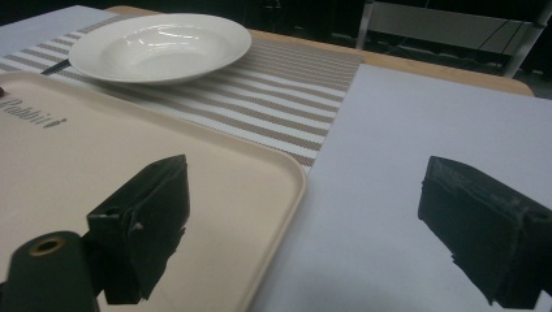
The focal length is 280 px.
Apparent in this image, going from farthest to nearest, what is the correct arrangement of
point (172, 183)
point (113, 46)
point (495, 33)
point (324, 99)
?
point (495, 33) > point (113, 46) > point (324, 99) > point (172, 183)

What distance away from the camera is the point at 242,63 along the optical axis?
1.262ft

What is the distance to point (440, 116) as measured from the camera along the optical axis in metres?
0.303

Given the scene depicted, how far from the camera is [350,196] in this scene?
220mm

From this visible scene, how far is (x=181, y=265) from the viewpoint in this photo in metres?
0.174

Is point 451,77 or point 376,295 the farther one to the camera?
point 451,77

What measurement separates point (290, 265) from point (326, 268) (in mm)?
22

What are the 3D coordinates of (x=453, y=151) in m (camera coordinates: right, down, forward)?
(0.166, -0.004, 0.262)

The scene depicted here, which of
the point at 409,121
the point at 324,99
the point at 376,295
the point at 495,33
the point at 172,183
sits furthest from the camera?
the point at 495,33

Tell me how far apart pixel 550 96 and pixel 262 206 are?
2.070 meters

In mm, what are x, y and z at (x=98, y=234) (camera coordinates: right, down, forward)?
(-38, 17, 60)

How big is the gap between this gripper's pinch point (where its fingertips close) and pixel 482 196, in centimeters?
6.0

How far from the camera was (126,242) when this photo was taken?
0.200ft

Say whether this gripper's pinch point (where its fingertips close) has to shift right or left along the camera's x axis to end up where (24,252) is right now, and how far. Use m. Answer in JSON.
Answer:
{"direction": "left", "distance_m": 0.059}

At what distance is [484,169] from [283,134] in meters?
0.180

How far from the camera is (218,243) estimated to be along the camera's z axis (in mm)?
186

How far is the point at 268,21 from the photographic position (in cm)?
175.7

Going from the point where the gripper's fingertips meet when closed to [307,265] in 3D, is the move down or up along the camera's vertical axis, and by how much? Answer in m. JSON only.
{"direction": "down", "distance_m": 0.063}

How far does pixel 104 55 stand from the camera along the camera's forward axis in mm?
344

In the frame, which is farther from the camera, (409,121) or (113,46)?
(113,46)

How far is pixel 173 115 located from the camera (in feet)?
0.964

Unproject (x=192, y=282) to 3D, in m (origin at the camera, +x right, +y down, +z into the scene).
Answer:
(-0.049, 0.075, 0.167)

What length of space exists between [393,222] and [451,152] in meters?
0.109

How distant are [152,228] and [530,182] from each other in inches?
11.58

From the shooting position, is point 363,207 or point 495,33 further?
point 495,33

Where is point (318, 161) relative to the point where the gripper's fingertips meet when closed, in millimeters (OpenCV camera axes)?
(28, -1, 135)

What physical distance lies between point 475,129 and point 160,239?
1.052 ft
